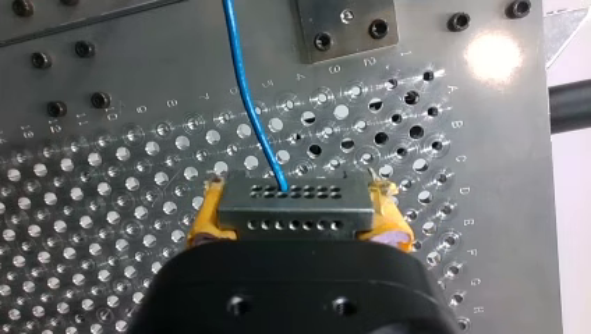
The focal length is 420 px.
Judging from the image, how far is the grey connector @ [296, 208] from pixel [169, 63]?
approx. 18.0 cm
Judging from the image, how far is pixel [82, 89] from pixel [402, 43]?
approx. 19.7 cm
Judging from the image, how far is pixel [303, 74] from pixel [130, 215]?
approx. 14.8 cm
